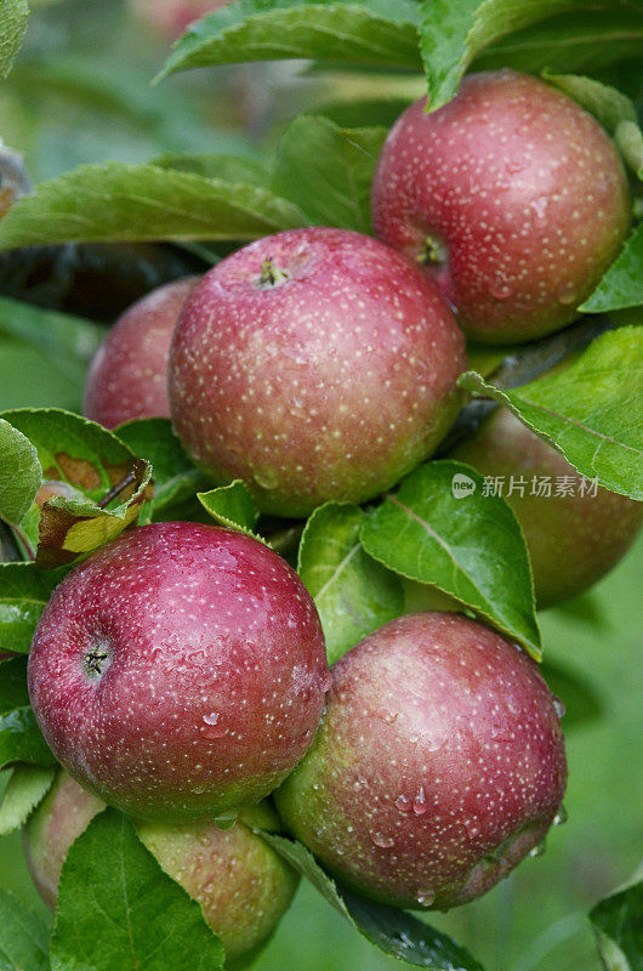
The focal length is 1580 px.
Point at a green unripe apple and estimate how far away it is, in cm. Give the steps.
Pixel: (186, 856)
Endpoints: (30, 819), (292, 895)
Size in the image = √((292 - 30)² + (895 - 819)²) = 273 px
True size ≈ 7.1 cm
Distance = focal length · true size / size in the image = 1580 · 7.1 / 273 = 41.1 cm
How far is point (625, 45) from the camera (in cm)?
48.0
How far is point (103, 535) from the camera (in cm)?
39.0
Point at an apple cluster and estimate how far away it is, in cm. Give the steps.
Pixel: (303, 436)
Endpoints: (212, 927), (504, 72)
Size in the image = √((504 - 212)² + (927 - 72)²) = 903 px
True size ≈ 23.5 cm
Distance = focal length · true size / size in the image = 1580 · 23.5 / 903 = 41.1 cm
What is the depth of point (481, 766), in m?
0.396
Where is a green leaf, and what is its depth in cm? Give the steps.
Pixel: (457, 546)
Endpoints: (399, 488), (540, 651)
Size in the image = √((540 - 399)² + (651 - 488)²) = 216 px
True size ≈ 5.7 cm
Distance = focal length · true size / size in the image = 1580 · 5.7 / 216 = 41.7 cm
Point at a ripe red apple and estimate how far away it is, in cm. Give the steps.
Pixel: (178, 670)
Endpoints: (69, 770), (292, 571)
Size in the image = √((292 - 69)² + (770 - 571)²) = 299 px
True size ≈ 7.1 cm
Distance = focal length · true size / size in the image = 1580 · 7.1 / 299 = 37.5 cm
